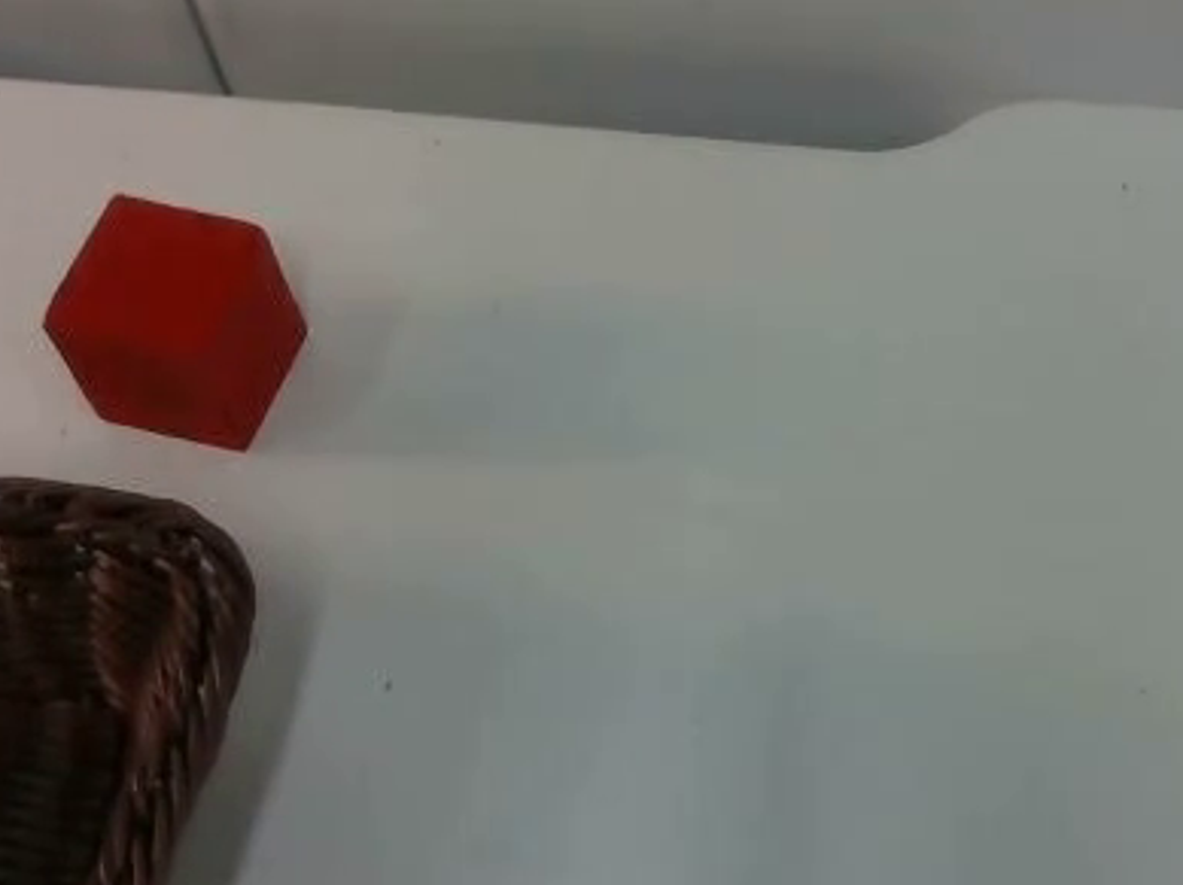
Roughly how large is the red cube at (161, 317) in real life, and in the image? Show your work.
Real size ≈ 7.1 cm
Opposite edges: (56, 293), (299, 350)
Apparent size = √((299 - 56)² + (350 - 293)²) = 250 px
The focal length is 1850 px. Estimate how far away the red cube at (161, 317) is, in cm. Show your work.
Depth = focal length · real size / apparent size = 1850 · 7.1 / 250 = 52.5 cm
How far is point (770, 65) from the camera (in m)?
0.636
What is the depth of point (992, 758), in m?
0.510
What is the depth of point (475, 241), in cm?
60.4
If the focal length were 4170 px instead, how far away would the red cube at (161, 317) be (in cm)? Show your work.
Depth = focal length · real size / apparent size = 4170 · 7.1 / 250 = 118.4 cm
